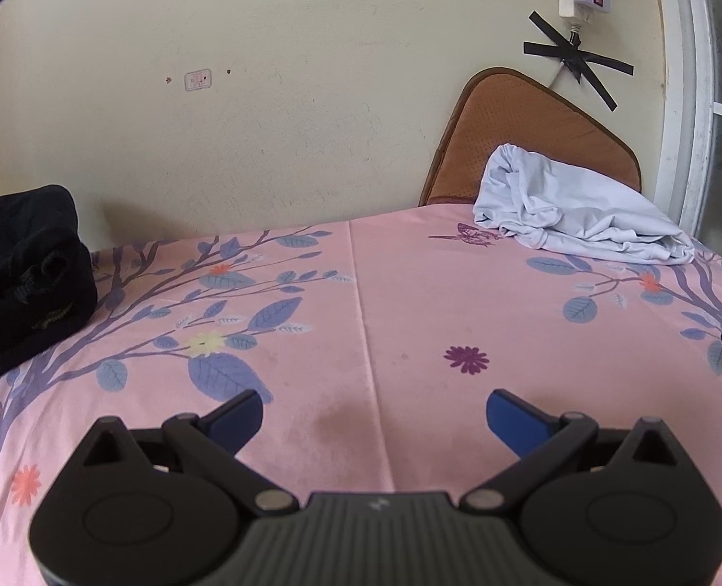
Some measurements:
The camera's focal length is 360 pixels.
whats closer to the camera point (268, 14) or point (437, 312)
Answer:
Point (437, 312).
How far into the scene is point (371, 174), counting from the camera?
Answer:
~421 millimeters.
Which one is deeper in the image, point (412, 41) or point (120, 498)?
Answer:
Point (412, 41).
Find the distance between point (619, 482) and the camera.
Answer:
~51 millimeters.
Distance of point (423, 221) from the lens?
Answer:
~406 millimeters.
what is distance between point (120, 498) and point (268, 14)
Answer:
~443 millimeters.
